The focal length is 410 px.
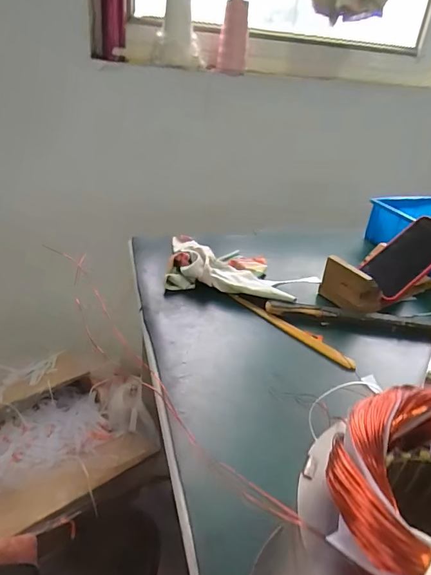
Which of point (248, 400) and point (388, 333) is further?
point (388, 333)

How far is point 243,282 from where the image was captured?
0.603 m

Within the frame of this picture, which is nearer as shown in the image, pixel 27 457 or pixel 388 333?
pixel 388 333

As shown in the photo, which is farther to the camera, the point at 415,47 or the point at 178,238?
the point at 415,47

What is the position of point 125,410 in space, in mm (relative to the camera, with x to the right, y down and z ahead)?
(-210, 290, 960)

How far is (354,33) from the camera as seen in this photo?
3.505 ft

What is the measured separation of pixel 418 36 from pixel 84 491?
1.475m

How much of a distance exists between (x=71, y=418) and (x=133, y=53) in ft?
3.238

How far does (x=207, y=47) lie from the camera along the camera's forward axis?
1019 millimetres

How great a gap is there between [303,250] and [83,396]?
67.5 centimetres

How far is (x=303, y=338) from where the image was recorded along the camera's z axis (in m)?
0.543

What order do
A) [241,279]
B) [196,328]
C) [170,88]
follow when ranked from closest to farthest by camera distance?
[196,328] < [241,279] < [170,88]

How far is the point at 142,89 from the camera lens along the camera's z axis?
4.113 feet

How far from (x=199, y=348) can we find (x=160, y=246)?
277 mm

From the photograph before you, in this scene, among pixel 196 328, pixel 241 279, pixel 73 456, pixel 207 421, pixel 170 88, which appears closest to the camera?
pixel 207 421

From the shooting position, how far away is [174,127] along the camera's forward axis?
1.380 m

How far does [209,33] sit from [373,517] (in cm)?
110.2

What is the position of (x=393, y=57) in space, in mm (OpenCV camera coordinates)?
(530, -682, 1209)

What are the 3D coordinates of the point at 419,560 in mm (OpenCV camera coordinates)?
(75, 100, 152)

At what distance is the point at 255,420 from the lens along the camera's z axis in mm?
415

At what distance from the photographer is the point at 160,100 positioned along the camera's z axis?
1.268 m

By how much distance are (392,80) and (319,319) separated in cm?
100.7

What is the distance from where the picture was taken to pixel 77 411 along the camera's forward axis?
1016 millimetres
